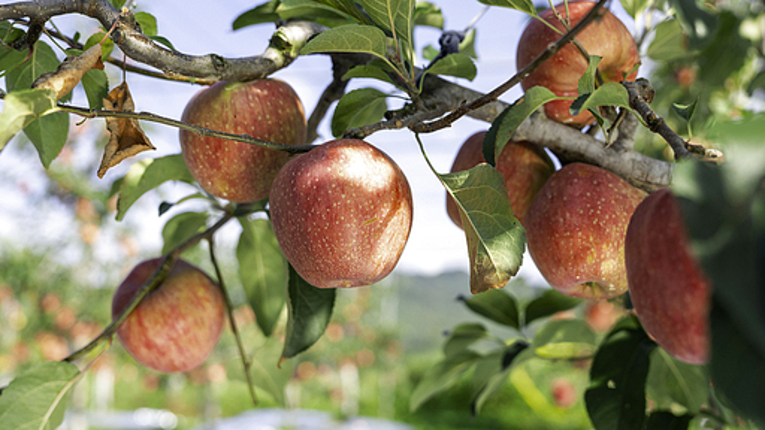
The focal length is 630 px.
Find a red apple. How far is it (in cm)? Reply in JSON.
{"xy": [668, 279], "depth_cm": 30.5}
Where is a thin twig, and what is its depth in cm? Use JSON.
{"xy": [187, 127], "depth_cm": 35.5}
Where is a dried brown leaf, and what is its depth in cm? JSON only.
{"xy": [121, 130], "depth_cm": 39.4}
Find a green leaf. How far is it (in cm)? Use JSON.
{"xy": [487, 226], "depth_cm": 37.5}
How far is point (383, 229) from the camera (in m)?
0.394
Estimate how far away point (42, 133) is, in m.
0.481
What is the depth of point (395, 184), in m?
0.399
